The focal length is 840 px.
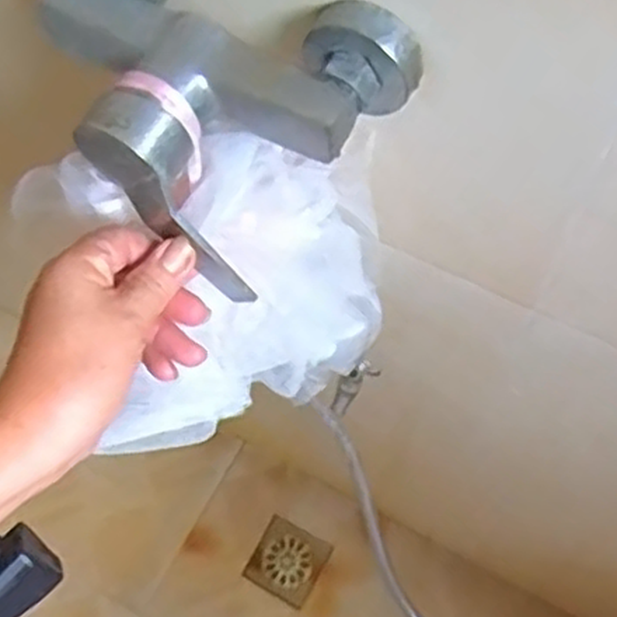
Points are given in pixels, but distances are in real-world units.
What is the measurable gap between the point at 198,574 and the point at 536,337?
2.851 feet

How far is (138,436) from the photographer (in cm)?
48.3

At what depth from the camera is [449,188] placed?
503 millimetres

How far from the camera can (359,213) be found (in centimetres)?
50.2

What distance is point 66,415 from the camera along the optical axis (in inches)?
14.46

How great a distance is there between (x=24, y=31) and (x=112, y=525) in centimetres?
76.4

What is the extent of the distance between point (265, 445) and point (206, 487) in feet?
0.379

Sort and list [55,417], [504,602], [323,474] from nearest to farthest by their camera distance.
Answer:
[55,417] → [504,602] → [323,474]

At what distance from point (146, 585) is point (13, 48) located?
0.847 meters

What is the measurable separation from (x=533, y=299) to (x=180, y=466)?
912mm

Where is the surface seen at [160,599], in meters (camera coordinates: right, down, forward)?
(-0.223, 0.437, 1.279)

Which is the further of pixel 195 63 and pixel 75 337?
pixel 195 63

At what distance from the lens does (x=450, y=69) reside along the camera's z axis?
0.419 m

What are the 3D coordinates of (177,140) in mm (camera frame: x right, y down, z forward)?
(-64, -82, 408)

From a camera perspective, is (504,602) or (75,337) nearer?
(75,337)

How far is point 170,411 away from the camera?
485mm

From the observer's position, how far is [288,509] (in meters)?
1.334

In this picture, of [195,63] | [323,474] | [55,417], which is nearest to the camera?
[55,417]

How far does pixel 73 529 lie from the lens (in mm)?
1311

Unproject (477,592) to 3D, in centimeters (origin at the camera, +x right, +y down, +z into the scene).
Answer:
(24.8, 41.6, 124.9)

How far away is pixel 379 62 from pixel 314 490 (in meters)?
1.029

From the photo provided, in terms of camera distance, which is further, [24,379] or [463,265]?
[463,265]

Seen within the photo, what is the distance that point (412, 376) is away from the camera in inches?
29.99
